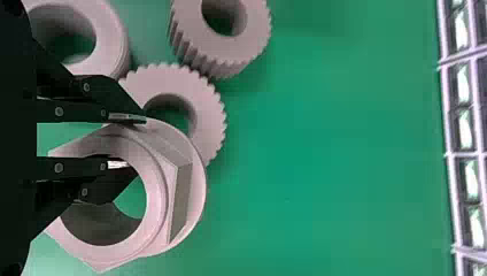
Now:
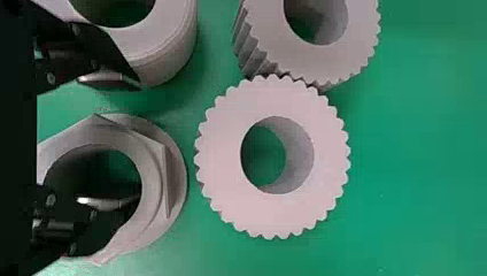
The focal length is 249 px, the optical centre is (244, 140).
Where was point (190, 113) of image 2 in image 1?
hidden
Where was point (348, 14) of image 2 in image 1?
[248, 16]
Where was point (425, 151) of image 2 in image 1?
[314, 116]
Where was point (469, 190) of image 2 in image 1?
[345, 144]
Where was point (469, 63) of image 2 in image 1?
[344, 56]
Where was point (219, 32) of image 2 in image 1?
[157, 25]
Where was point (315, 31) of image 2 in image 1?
[231, 27]
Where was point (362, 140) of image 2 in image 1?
[268, 108]
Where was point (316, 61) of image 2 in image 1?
[225, 47]
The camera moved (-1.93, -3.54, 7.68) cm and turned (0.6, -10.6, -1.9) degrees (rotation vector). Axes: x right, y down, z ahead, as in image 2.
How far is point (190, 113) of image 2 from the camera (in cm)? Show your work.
Match in image 1: hidden, so can't triangulate
Depth ≈ 20.6 cm
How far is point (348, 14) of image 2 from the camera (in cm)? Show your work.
Match in image 1: (248, 16)
Lens distortion: small
Corrected for the turn = (248, 16) rotated by (-0.6, 10.6, 1.9) degrees = (299, 18)
Shift in x = 299 - 348 = -49 px
Pixels from centre = 299 - 244 = 55 px
Depth = (focal length * move right - pixels from centre * move ahead) / shift = (249 * (-1.93) - 55 * 7.68) / (-49) = (-480.57 - 422.4) / (-49) = -902.97 / (-49) = 18.4 cm
